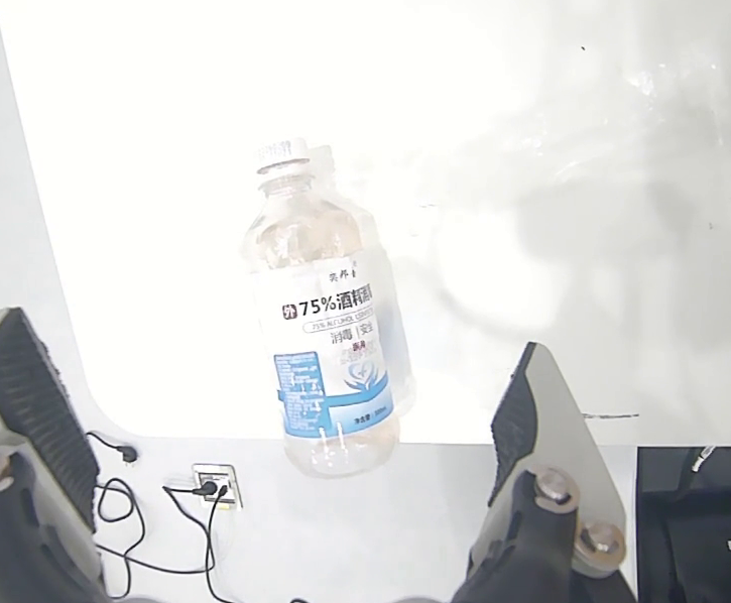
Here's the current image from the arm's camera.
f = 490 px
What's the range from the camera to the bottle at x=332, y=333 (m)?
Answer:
Around 0.242 m
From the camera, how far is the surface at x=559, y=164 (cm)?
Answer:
Around 26.0 cm
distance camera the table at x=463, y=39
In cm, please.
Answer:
Around 25.7 cm
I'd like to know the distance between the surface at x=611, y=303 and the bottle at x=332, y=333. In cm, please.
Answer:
Around 14.5 cm
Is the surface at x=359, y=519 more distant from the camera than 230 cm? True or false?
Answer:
False
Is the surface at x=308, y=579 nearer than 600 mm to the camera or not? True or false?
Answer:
False
